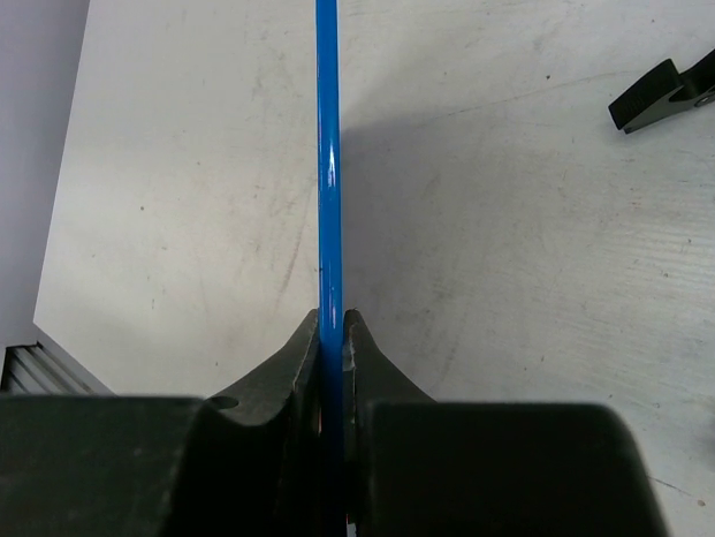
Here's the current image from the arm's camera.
Prompt: Give me the difference in range between the surface at column 142, row 310 and the surface at column 242, row 182, the first being farther. Give it in inches. A rough figure will do.
Response: It's 3 inches deeper.

Prompt: how far away is the surface at column 191, row 126 from the camera in this shot
Give it in inches. A rough figure will do.
Response: 18 inches or so.

Prompt: Who is nearer to the camera, the surface at column 214, row 201 or the surface at column 62, row 110?
Response: the surface at column 214, row 201

Prompt: How far is the surface at column 303, row 130 located from the surface at column 242, row 182 in inches? A rough figure will do.
Response: ~3 inches

Prompt: The surface at column 303, row 130 is it farther from camera than the surface at column 380, row 281? (yes/no)
Response: Yes

